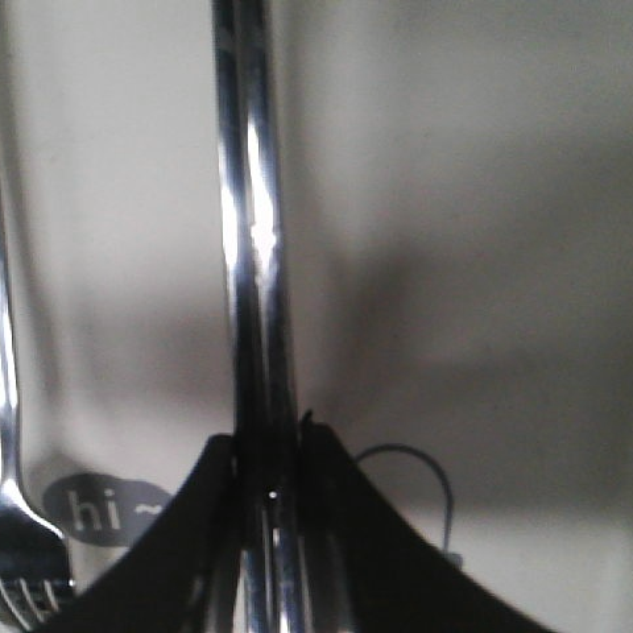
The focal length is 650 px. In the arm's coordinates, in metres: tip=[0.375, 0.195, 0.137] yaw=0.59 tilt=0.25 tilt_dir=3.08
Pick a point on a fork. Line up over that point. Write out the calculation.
Fork: pixel (15, 550)
Spot straight below the gripper: (274, 479)
Offset right in the picture ≈ -0.055 m
Offset up in the picture ≈ -0.021 m
Picture right, in the arm's axes = (cos(yaw), sin(yaw)) = (cos(0.59), sin(0.59)) = (0.831, 0.556)
Picture up, in the arm's axes = (-sin(yaw), cos(yaw)) = (-0.556, 0.831)
Move = offset right · picture right + offset up · picture up = -0.055 · (0.831, 0.556) + (-0.021) · (-0.556, 0.831) = (-0.034, -0.048) m
New position = tip + move = (0.375, 0.195) + (-0.034, -0.048) = (0.341, 0.147) m
Length of the move = √((-0.034)² + (-0.048)²) = 0.059 m
Lined up already (within 0.02 m)? 0.059 ≥ 0.02, so no
